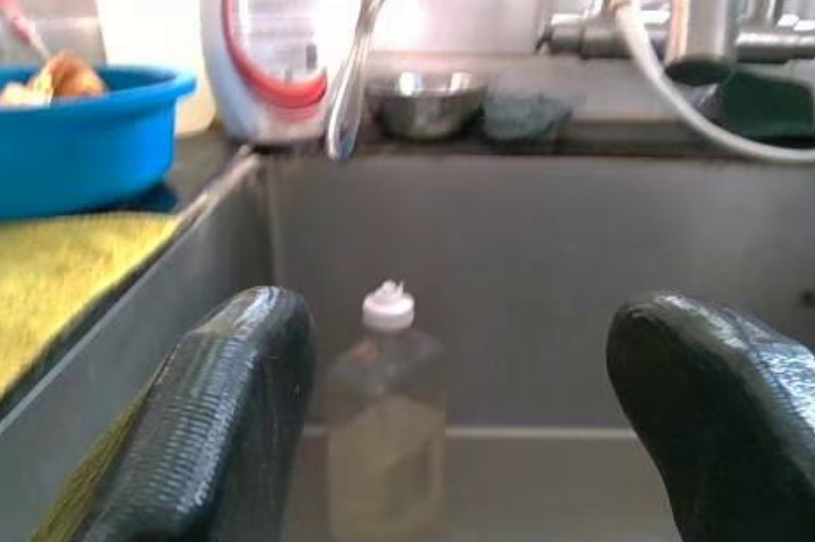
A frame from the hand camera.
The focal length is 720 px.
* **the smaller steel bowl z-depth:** 456 mm.
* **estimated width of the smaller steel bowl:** 73 mm.
